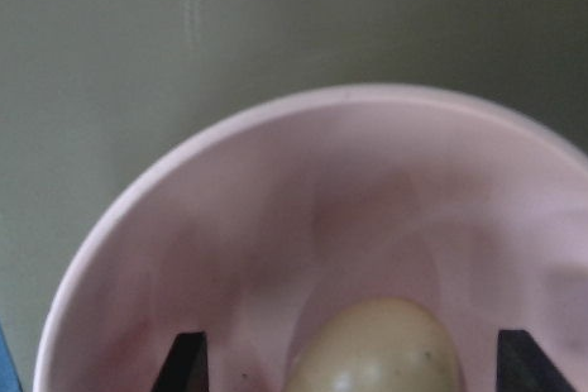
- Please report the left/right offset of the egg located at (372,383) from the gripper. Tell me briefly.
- For the egg located at (372,383): 0.004 meters to the right.
